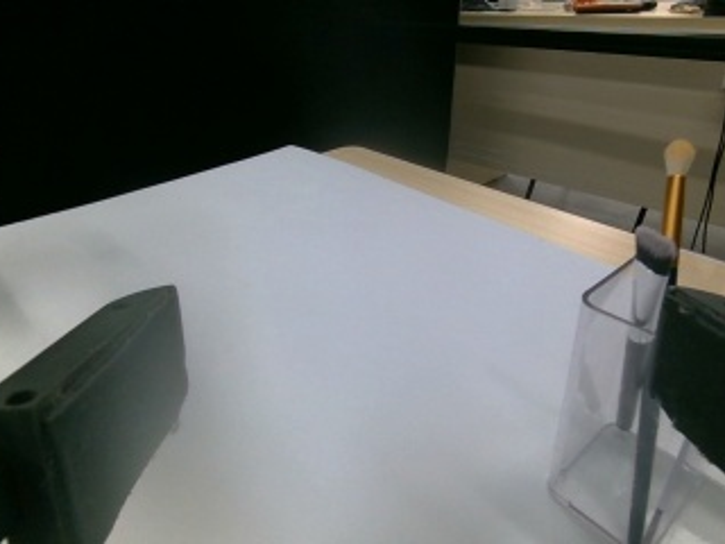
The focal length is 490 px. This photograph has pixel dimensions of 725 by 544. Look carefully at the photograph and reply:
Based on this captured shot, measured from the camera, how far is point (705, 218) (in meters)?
1.279

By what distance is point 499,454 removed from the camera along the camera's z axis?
230 mm

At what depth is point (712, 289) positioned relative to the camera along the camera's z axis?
0.353 meters

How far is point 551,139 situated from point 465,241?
51.09 inches

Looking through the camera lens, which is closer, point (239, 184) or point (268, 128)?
point (239, 184)

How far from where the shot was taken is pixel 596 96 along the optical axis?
4.520ft

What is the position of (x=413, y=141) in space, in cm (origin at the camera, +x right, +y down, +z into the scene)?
(14.3, -36.4, 137.2)

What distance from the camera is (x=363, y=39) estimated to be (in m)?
1.155

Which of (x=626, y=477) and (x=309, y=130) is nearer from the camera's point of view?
(x=626, y=477)

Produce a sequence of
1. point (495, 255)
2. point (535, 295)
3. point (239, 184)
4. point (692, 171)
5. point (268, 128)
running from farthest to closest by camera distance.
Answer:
point (692, 171)
point (268, 128)
point (239, 184)
point (495, 255)
point (535, 295)

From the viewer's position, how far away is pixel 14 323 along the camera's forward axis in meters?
0.352

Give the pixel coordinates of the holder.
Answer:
(619,431)

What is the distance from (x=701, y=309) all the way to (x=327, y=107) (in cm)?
115.9

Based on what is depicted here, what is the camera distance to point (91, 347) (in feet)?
0.224

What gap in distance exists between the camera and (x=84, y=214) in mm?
520

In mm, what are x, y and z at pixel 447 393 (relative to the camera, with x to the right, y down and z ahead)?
(46, 66, 267)

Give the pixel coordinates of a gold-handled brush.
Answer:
(674,193)

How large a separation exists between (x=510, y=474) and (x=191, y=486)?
14.7 cm

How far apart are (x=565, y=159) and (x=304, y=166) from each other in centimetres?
119.3
